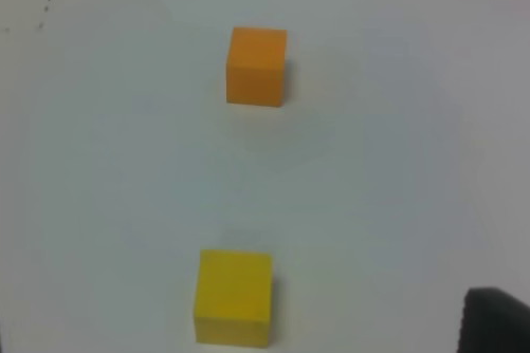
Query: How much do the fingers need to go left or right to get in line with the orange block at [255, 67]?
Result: Seen from the wrist camera, the orange block at [255, 67] is offset from the fingertips by 3.6 centimeters to the right.
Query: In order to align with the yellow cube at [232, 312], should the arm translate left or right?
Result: In this image, the yellow cube at [232, 312] sits on the gripper's right.
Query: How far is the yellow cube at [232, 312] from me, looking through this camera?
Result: Measured from the camera, the yellow cube at [232, 312] is 28.5 centimeters away.
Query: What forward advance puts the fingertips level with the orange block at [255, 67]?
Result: The approach depth from the fingertips to the orange block at [255, 67] is about 26.4 centimeters.
